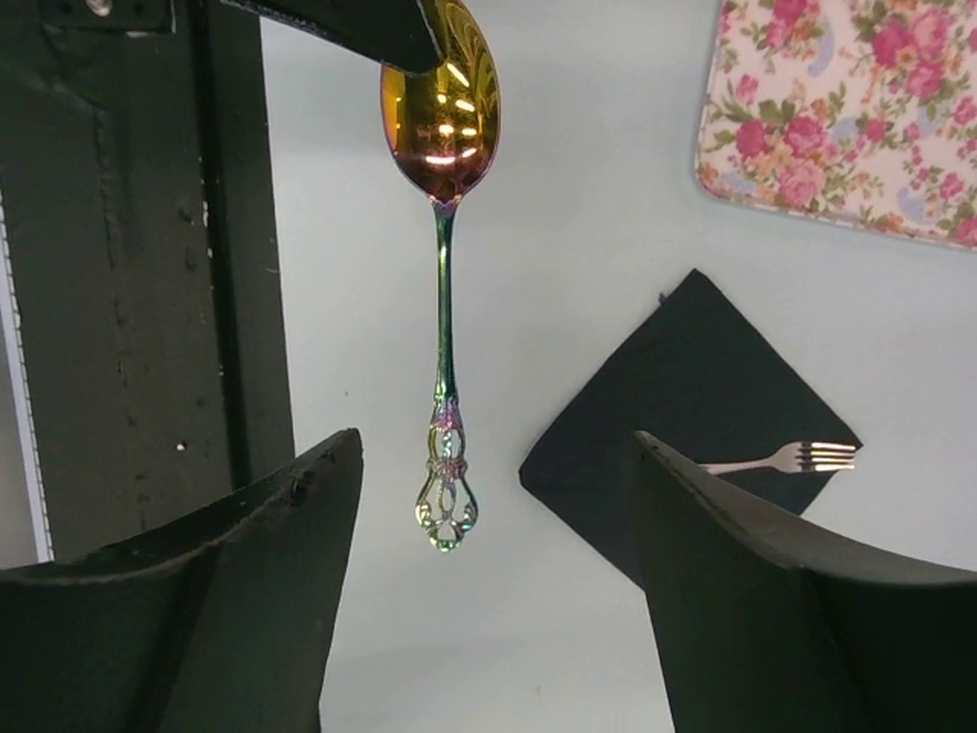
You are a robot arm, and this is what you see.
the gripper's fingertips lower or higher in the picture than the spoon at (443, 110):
Lower.
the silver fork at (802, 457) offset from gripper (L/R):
24 centimetres to the right.
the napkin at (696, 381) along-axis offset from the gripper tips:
19 centimetres.
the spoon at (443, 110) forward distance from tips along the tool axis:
12 centimetres.
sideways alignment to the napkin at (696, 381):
15 centimetres to the right.
